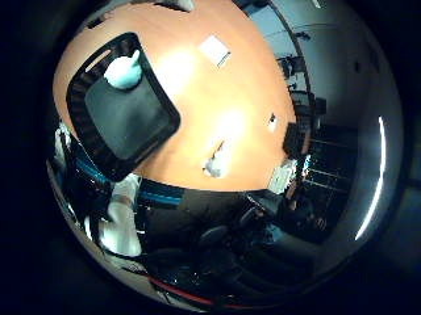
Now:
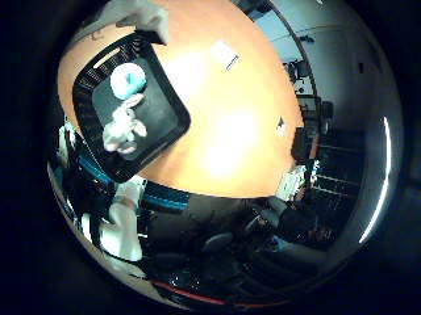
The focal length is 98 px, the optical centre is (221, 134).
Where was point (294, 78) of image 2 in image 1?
[287, 73]
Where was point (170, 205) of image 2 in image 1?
[165, 200]
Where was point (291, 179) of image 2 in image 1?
[283, 172]
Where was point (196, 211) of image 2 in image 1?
[191, 206]
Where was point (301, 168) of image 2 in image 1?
[293, 162]
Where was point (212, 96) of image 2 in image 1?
[203, 93]
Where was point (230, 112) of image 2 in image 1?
[221, 109]
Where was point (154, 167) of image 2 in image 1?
[148, 165]
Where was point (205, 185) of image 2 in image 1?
[198, 180]
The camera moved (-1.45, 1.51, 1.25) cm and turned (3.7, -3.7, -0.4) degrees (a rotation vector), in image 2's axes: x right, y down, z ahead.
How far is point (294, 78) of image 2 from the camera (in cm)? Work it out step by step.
In image 1: (287, 73)
Lens distortion: too large to triangulate
Estimated depth ≈ 188.8 cm
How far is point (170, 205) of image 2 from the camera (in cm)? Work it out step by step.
In image 1: (165, 200)
Lens distortion: too large to triangulate
Estimated depth ≈ 39.8 cm
